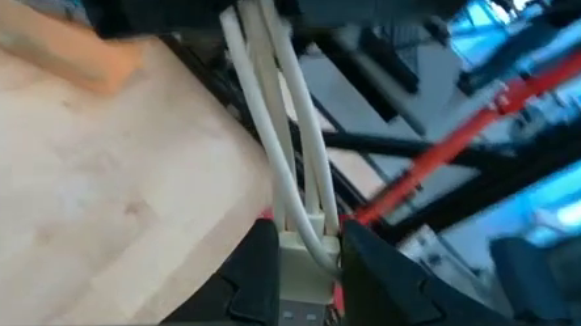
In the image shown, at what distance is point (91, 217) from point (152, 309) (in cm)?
10.1

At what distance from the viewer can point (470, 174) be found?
0.517 meters

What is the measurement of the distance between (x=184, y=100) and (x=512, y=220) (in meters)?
3.422

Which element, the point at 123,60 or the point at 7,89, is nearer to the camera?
the point at 7,89

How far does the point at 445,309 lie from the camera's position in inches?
2.52

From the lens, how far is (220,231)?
1.542ft

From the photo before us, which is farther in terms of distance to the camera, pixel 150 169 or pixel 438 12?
pixel 150 169

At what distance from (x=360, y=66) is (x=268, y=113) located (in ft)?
2.497

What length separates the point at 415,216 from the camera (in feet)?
1.829

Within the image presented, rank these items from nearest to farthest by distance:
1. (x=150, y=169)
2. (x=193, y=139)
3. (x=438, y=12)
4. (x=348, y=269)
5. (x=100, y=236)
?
(x=348, y=269) → (x=438, y=12) → (x=100, y=236) → (x=150, y=169) → (x=193, y=139)

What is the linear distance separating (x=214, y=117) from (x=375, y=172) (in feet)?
1.026

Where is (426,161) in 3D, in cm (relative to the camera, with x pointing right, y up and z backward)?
(14.7, 0.1, -46.8)

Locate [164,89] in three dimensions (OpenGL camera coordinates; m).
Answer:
(-0.160, 0.093, -0.531)

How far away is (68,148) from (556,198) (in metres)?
4.017

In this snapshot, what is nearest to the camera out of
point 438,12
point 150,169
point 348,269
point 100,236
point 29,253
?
point 348,269

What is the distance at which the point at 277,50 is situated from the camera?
90 mm

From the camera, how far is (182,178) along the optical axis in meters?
0.475

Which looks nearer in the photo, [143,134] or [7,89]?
[7,89]

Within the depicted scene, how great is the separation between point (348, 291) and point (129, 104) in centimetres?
45.0

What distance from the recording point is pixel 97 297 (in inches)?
13.72

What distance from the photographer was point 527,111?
45.2 cm

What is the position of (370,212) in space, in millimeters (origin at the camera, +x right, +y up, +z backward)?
(88, -55, -479)

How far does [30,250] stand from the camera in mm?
334
